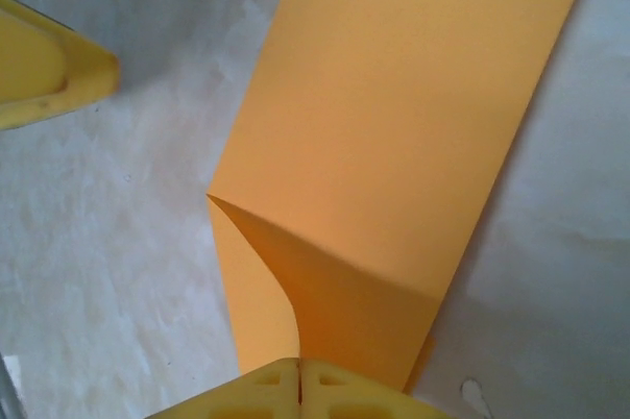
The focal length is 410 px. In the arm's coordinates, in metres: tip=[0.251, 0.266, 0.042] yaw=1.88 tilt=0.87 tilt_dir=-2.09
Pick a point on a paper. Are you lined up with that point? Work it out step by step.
Paper: pixel (394, 79)
Where the gripper would land if lowered straight down: (361, 361)
Offset right in the image ≈ 0.013 m
Offset up in the image ≈ 0.081 m
Image right, in the arm's axes = (cos(yaw), sin(yaw)) = (cos(1.88), sin(1.88)) = (-0.304, 0.953)
Image up, in the arm's axes = (-sin(yaw), cos(yaw)) = (-0.953, -0.304)
Move = offset right × image right + offset up × image up = 0.013 × (-0.304, 0.953) + 0.081 × (-0.953, -0.304) = (-0.081, -0.012) m
Target = tip + move = (0.251, 0.266) + (-0.081, -0.012) = (0.170, 0.254) m
Distance to move = √((-0.081)² + (-0.012)²) = 0.082 m
Lined up (within 0.02 m)? 0.082 ≥ 0.02, so no
